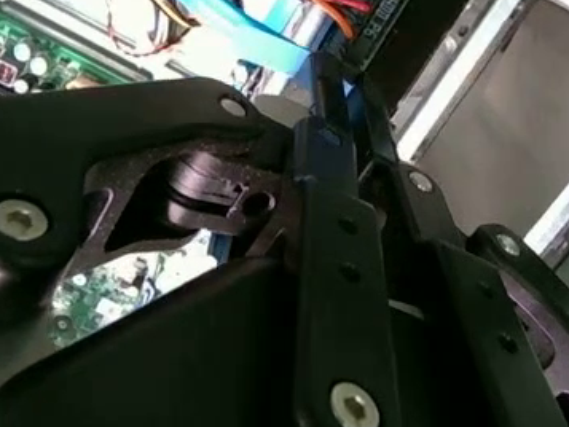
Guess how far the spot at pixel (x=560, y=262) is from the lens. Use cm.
16.4 centimeters.
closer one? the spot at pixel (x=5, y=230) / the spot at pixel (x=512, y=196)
The spot at pixel (x=5, y=230).
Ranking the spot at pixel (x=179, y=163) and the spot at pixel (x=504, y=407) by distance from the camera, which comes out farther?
The spot at pixel (x=179, y=163).
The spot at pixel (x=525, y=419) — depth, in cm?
7.5 centimeters.
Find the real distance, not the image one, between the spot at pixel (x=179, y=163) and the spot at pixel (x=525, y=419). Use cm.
6.5 centimeters.
